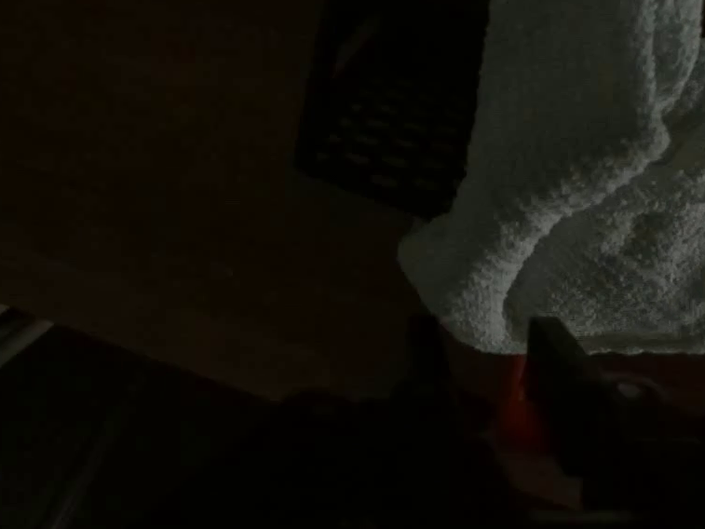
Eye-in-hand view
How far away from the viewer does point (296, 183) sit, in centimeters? I'd say 44 centimeters.
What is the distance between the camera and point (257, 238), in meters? Roughly 0.47 meters.
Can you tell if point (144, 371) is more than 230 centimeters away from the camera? Nope.
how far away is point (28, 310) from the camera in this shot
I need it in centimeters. Estimated at 58 centimeters.
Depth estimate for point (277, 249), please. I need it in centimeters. Looks like 47 centimeters.
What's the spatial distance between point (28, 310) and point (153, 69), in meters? Approximately 0.28 meters.
